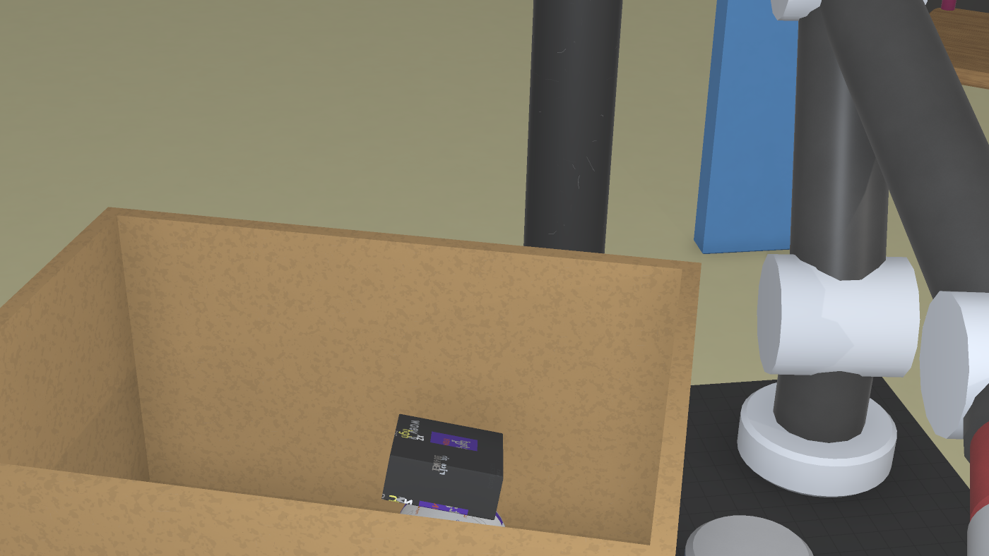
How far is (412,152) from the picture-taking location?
127.59 inches

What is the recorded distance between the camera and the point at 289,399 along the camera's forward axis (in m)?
0.932

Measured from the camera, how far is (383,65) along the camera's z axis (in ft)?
12.554

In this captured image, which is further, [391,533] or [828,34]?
[828,34]

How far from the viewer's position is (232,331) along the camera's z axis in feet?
3.002

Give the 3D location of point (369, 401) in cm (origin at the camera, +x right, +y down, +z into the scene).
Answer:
(-8.7, 8.6, 92.1)

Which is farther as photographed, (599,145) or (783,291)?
(783,291)

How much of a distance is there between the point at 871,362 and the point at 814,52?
0.740 ft

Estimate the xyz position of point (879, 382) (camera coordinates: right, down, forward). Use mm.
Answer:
(330, 89, 1136)

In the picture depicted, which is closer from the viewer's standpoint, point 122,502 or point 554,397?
point 122,502

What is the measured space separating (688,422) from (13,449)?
20.85 inches

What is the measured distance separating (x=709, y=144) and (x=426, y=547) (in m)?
2.163

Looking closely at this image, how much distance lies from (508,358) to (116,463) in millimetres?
287

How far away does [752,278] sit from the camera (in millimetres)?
2674

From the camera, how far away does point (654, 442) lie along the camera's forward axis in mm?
895

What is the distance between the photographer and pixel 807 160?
95.4 cm

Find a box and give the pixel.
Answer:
(445, 467)

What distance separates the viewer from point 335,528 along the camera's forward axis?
1.980 feet
